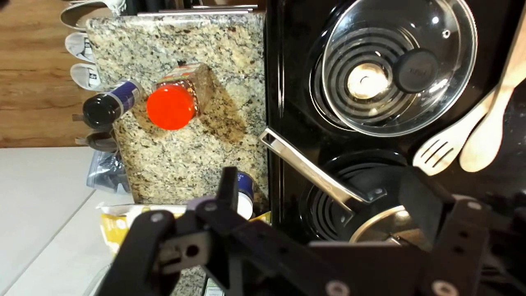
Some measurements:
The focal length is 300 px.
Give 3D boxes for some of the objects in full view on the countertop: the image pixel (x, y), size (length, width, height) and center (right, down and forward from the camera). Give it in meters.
1. red lid spice jar: [182, 95], [0.061, 0.059, 0.149], [-0.112, -0.086, 0.440] m
2. black cap bottle: [101, 110], [0.053, 0.045, 0.114], [-0.225, -0.073, 0.469] m

